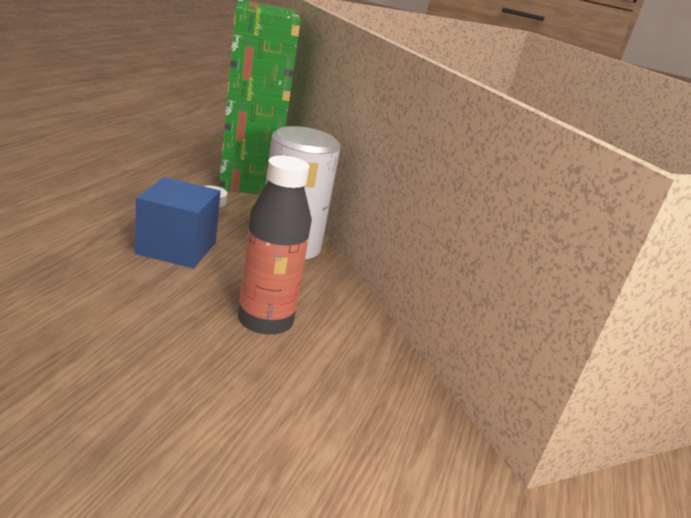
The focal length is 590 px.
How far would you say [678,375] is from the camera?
39.4cm

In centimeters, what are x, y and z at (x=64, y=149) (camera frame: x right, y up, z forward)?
(-35.0, 13.6, 73.8)

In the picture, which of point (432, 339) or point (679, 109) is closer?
point (432, 339)

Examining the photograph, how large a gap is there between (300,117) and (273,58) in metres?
0.090

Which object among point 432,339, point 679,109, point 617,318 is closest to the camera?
point 617,318

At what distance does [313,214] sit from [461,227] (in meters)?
0.178

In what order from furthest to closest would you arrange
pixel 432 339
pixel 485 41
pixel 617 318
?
1. pixel 485 41
2. pixel 432 339
3. pixel 617 318

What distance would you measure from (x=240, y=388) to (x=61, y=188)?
0.363m

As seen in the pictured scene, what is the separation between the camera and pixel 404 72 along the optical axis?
0.505 m

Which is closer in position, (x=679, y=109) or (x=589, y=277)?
(x=589, y=277)

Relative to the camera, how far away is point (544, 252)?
14.45 inches

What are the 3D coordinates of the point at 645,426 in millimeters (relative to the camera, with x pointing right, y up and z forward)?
(209, -117, 414)

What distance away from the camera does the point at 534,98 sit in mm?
907

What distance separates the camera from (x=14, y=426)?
0.358m

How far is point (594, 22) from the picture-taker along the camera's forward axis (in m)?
1.461

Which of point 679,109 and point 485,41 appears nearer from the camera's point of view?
point 679,109

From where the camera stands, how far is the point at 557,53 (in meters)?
0.862

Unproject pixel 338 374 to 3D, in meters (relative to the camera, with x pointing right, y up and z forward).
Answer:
(-0.006, -0.089, 0.458)

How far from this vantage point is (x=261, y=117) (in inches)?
26.88

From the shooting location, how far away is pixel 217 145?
2.805ft

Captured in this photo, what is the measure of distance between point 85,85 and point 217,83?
0.259 metres

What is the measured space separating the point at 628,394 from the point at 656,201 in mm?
145

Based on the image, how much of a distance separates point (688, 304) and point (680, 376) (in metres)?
0.070
